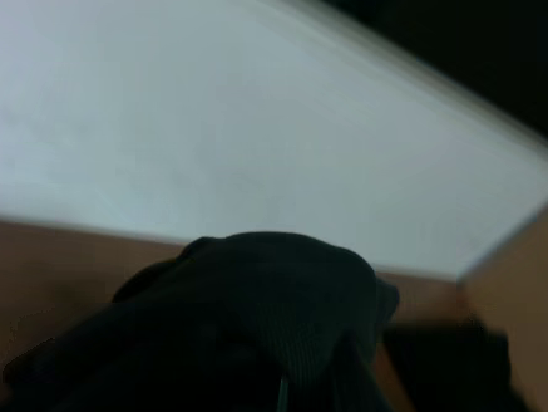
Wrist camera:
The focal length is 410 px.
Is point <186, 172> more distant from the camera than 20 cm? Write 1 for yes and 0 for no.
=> 1
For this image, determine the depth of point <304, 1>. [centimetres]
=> 43.8 cm
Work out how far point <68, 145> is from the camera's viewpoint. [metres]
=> 0.466 m
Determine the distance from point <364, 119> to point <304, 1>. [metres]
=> 0.183 m
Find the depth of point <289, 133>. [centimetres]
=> 54.1 cm
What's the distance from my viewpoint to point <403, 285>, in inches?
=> 35.0 in
